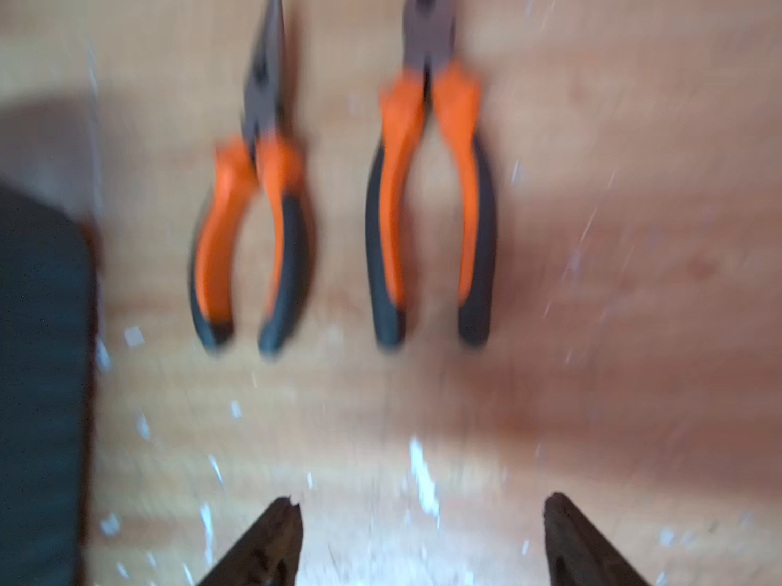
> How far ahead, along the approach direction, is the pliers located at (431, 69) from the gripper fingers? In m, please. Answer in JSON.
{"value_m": 0.117}
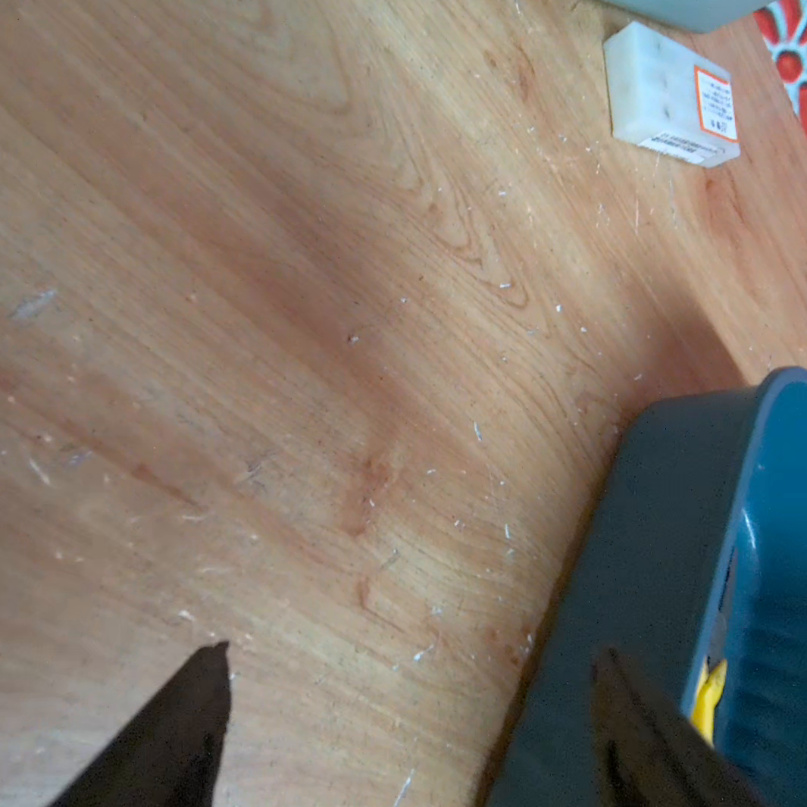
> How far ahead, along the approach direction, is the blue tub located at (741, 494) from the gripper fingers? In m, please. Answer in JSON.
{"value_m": 0.078}
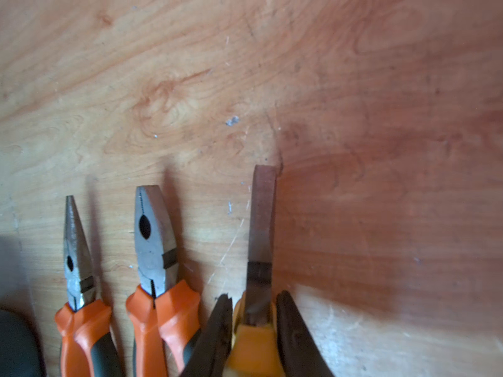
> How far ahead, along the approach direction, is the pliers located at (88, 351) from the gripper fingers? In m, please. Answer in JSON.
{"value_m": 0.019}
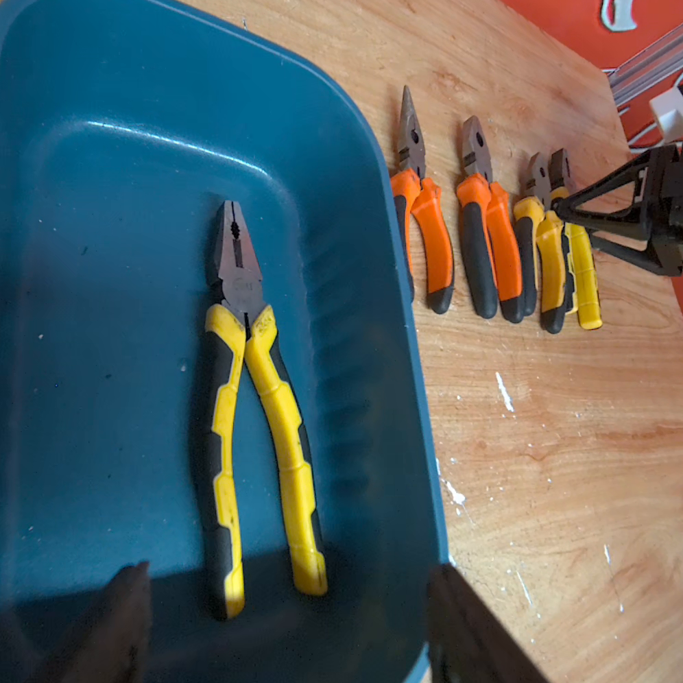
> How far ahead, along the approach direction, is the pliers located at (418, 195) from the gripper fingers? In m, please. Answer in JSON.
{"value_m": 0.257}
